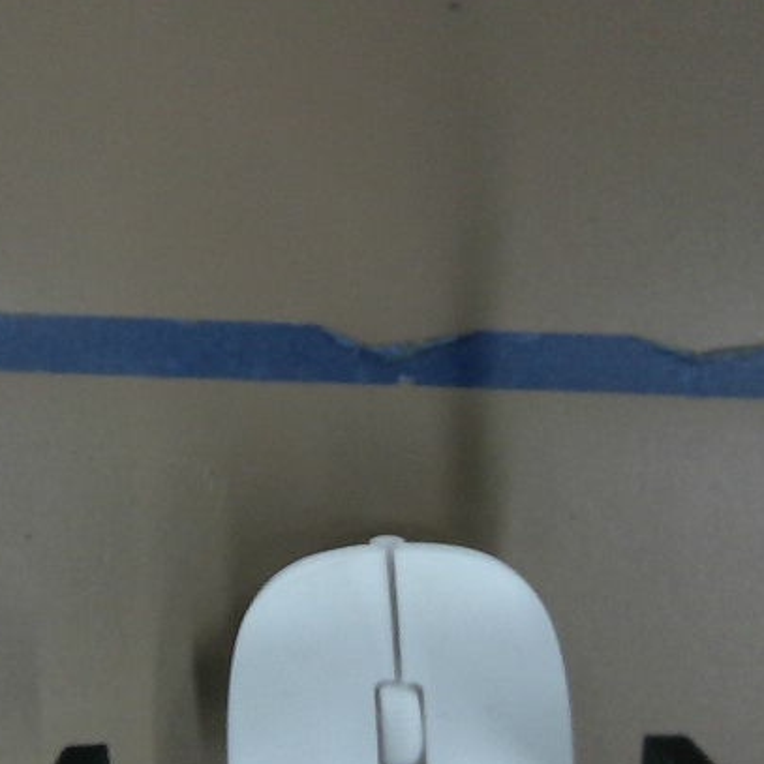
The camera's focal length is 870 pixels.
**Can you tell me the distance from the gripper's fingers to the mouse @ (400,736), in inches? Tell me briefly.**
Straight-line range from the fingertips to the mouse @ (400,736): 0.9 inches.

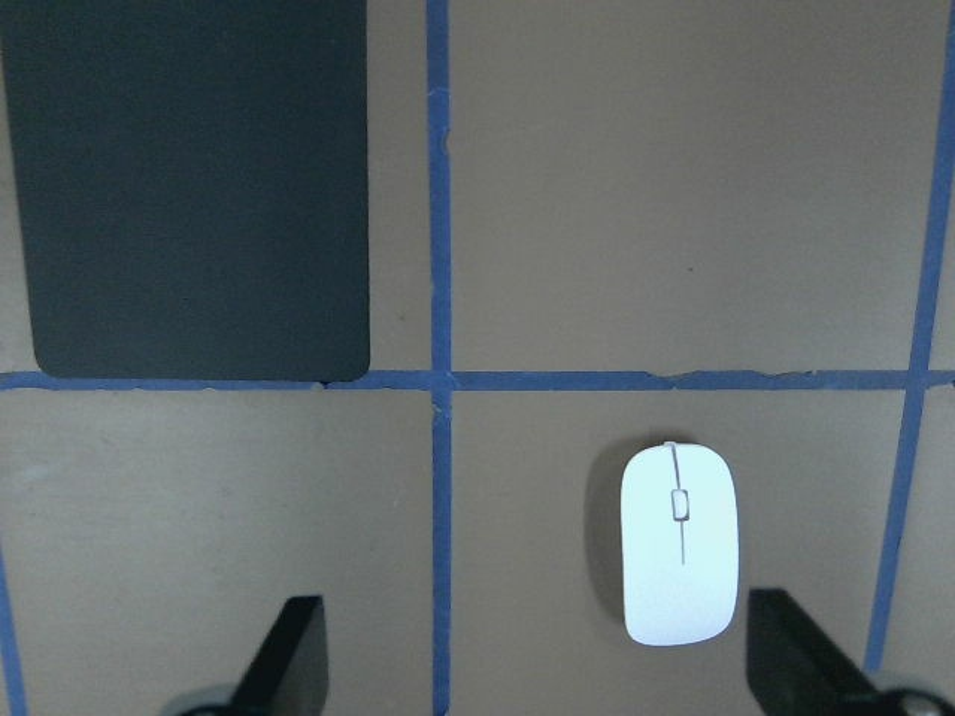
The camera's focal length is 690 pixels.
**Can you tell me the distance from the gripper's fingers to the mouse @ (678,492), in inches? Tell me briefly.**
Straight-line range from the fingertips to the mouse @ (678,492): 7.8 inches.

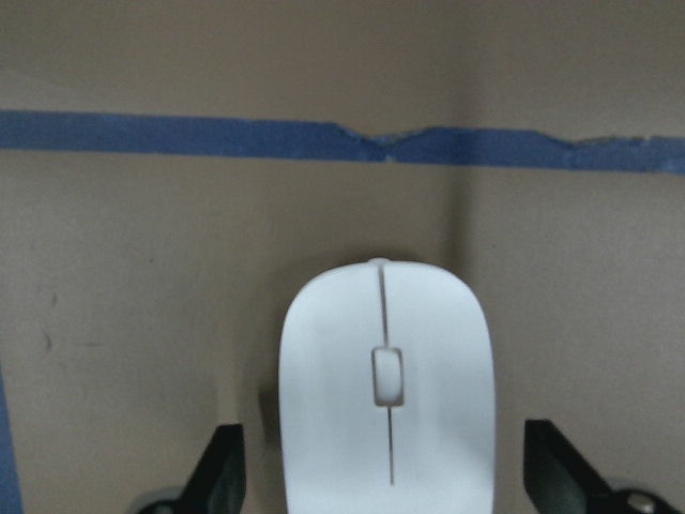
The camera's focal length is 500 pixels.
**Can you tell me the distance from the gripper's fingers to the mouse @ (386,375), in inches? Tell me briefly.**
Straight-line range from the fingertips to the mouse @ (386,375): 1.7 inches.

